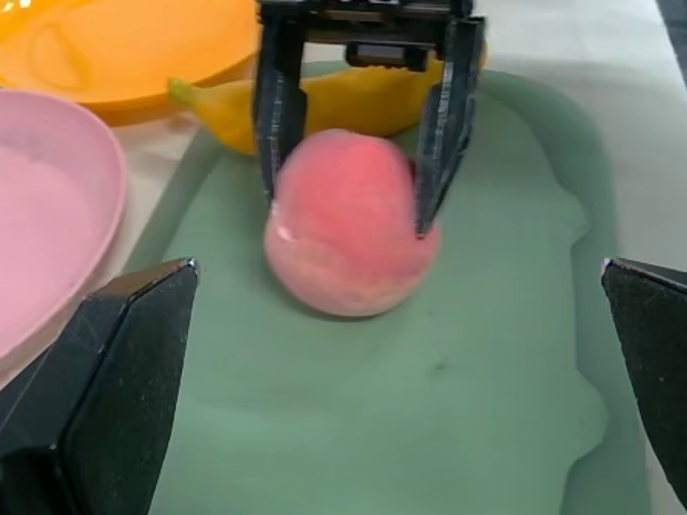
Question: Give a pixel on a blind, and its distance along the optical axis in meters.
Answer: Not in the image

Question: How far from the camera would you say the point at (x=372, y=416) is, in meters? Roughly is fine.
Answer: 0.21

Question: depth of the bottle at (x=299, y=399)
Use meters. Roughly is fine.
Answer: Not in this picture

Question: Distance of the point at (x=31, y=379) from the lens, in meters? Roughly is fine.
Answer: 0.07

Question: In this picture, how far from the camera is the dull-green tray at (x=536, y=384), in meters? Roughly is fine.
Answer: 0.22

